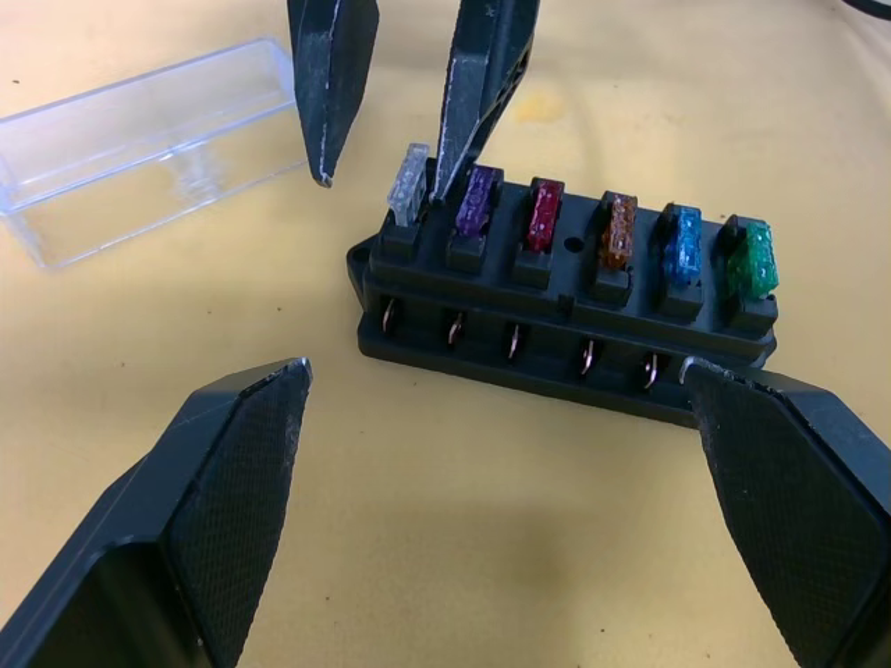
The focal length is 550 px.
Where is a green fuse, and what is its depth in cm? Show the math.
Location: (753, 279)
Endpoints: (728, 259), (773, 259)
Span in the image = 773 - 728 = 45 px
True span ≈ 1.0 cm
Depth = focal length × true span / span in the image = 550 × 1.0 / 45 = 12.2 cm
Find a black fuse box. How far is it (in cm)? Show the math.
Location: (552, 323)
Endpoints: (349, 252), (773, 332)
Span in the image = √((773 - 349)² + (332 - 252)²) = 431 px
True span ≈ 10.7 cm
Depth = focal length × true span / span in the image = 550 × 10.7 / 431 = 13.7 cm
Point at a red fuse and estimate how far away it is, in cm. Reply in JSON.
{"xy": [549, 191], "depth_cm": 12.7}
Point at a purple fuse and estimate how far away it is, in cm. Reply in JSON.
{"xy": [475, 209], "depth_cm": 12.3}
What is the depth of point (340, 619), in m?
0.105
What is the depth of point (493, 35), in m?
0.117
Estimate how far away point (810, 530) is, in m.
0.067
